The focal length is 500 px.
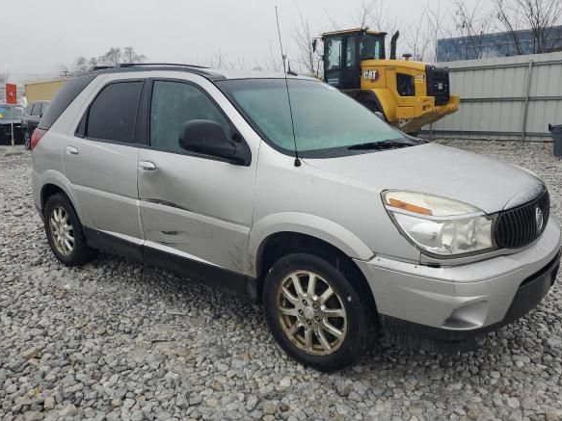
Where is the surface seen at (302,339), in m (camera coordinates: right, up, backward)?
(0.13, -0.78, -2.99)

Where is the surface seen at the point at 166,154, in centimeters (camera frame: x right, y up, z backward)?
(-80, 39, -348)

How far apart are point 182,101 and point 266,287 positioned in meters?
1.49

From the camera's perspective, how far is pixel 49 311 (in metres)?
3.86

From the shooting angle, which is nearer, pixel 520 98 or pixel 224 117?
pixel 224 117

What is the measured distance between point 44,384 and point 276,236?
1.60 m

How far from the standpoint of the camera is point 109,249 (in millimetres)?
4126

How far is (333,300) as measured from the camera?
2.78 meters

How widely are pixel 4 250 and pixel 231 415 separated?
13.0 ft

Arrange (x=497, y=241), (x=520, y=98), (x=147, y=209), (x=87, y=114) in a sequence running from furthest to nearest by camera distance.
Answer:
(x=520, y=98)
(x=87, y=114)
(x=147, y=209)
(x=497, y=241)

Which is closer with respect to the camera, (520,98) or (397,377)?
(397,377)

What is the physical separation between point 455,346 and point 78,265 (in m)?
3.55

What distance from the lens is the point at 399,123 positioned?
13110mm

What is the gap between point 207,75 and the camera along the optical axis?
11.5ft

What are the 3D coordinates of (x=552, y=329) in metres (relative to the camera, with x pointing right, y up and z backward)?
(1.84, -0.81, -3.37)

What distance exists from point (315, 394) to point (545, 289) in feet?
4.65

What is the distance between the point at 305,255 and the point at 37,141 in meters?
3.21

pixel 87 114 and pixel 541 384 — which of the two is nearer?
pixel 541 384

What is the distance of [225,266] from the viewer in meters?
3.24

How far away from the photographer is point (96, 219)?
4129 millimetres

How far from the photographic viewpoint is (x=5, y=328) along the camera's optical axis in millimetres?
3598

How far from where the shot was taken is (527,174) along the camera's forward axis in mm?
3172

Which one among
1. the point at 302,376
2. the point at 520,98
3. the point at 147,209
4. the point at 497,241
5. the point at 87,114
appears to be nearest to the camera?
the point at 497,241
